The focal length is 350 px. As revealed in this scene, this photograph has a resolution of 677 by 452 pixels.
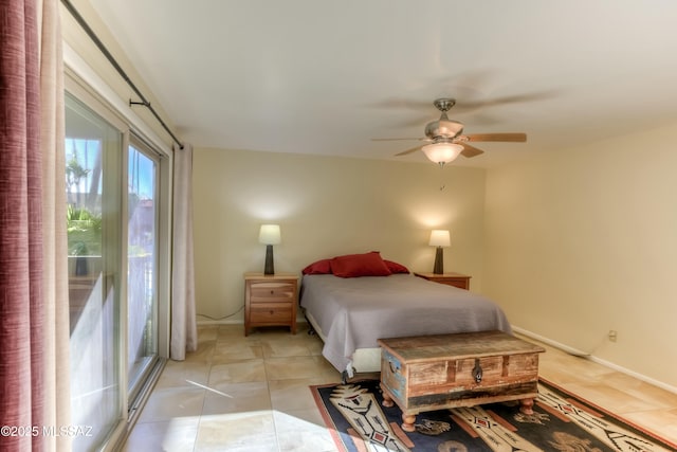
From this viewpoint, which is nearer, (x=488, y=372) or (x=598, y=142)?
(x=488, y=372)

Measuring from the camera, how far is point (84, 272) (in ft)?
5.48

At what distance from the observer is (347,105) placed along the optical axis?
108 inches

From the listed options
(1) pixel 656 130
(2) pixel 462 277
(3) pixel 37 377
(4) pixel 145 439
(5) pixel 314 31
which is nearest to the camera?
(3) pixel 37 377

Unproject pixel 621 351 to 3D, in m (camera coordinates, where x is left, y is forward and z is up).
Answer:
(-2.72, 3.33, -1.21)

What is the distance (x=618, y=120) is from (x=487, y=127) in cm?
103

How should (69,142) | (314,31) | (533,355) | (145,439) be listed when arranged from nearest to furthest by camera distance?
(69,142) < (314,31) < (145,439) < (533,355)

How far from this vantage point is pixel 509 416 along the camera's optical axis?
7.99ft

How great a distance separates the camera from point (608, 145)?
350cm

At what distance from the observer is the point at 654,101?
2.51 m

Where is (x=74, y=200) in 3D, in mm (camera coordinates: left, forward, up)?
(1175, 1544, 113)

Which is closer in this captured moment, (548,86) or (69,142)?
(69,142)

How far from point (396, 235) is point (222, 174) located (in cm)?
251

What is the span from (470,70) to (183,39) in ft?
5.39

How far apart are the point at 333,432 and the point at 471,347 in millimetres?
1101

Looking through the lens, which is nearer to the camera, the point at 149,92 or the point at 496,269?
the point at 149,92

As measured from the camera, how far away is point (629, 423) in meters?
2.38

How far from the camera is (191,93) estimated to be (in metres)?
2.60

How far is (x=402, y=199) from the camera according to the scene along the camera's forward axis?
5.03 metres

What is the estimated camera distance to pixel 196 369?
3.06 m

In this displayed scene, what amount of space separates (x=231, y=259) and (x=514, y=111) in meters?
3.53

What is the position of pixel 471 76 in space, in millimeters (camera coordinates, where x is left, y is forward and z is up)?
(-836, 2184, 939)

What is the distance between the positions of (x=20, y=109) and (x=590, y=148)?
4.50m
